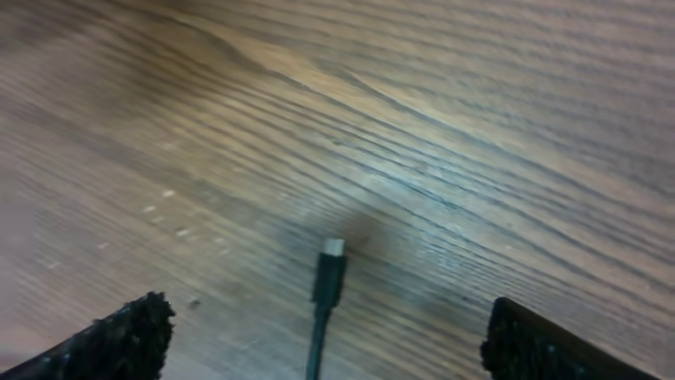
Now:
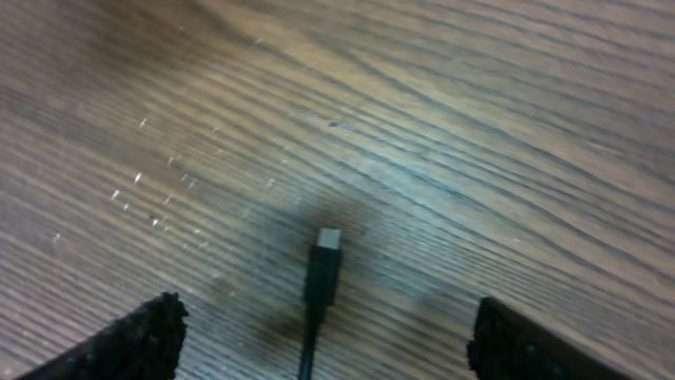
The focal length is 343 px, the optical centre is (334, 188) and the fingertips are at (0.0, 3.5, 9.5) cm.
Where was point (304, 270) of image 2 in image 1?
[312, 275]
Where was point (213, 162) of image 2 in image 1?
[231, 178]
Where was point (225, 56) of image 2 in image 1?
[240, 84]
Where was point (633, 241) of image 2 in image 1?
[624, 248]
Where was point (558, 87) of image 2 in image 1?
[549, 102]
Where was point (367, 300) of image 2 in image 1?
[369, 302]
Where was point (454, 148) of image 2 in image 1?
[449, 162]
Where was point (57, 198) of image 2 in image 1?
[102, 212]
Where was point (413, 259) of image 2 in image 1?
[411, 265]
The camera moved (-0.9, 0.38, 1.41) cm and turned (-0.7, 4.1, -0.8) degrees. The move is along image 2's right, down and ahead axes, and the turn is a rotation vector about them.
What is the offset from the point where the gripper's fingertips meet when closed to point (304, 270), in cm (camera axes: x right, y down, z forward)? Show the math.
In image 1: (312, 275)
Lens distortion: small
With the camera's turn undone = (312, 275) rotated by (0.7, -4.1, 0.8) degrees = (286, 271)
Disparity in x = 286 − 304 = -18 px
Pixels from centre = 286 − 334 = -48 px
Depth = (focal length × move right − pixels from centre × move ahead) ÷ disparity = (343 × (-0.9) − (-48) × 1.41) ÷ (-18) = (-308.7 − (-67.68)) ÷ (-18) = -241.02 ÷ (-18) = 13.4 cm
Right of the camera = (x − centre x) × depth ÷ focal length = (304 − 334) × 13.4 ÷ 343 = -1.2 cm
Down from the camera = (y − centre y) × depth ÷ focal length = (270 − 188) × 13.4 ÷ 343 = 3.2 cm
From the fingertips = (right, down, depth) − fingertips = (-1.2, 3.2, 13.4) − (0.0, 3.5, 9.5) = (-1.2, -0.3, 3.9) cm
Between the fingers? no
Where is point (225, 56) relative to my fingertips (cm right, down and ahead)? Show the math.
In image 1: (240, 84)
Lens distortion: small
With the camera's turn undone = (240, 84) rotated by (0.7, -4.1, 0.8) degrees = (214, 75)
Disparity in y = 75 − 56 = 19 px
Pixels from centre = 75 − 188 = -113 px
Depth = (focal length × move down − pixels from centre × move ahead) ÷ disparity = (343 × 0.38 − (-113) × 1.41) ÷ 19 = (130.34 − (-159.33)) ÷ 19 = 289.67 ÷ 19 = 15.2 cm
Right of the camera = (x − centre x) × depth ÷ focal length = (225 − 334) × 15.2 ÷ 343 = -4.8 cm
Down from the camera = (y − centre y) × depth ÷ focal length = (56 − 188) × 15.2 ÷ 343 = -5.8 cm
From the fingertips = (right, down, depth) − fingertips = (-4.8, -5.8, 15.2) − (0.0, 3.5, 9.5) = (-4.8, -9.3, 5.7) cm
Between the fingers? no
